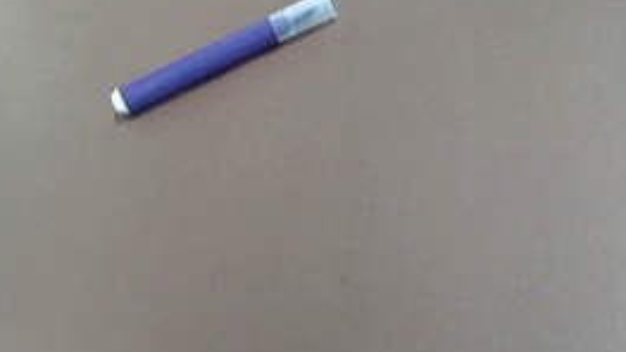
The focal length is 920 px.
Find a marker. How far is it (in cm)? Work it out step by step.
Position in the image: (265, 34)
Edge pixels: (116, 106), (330, 2)
Size in pixels = √((330 - 116)² + (106 - 2)²) = 238 px
Actual size ≈ 13.0 cm
Distance from the camera = focal length × actual size / size in pixels = 920 × 13.0 / 238 = 50.3 cm
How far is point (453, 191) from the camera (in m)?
0.409
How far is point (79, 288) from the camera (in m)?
0.441
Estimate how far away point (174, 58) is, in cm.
52.8
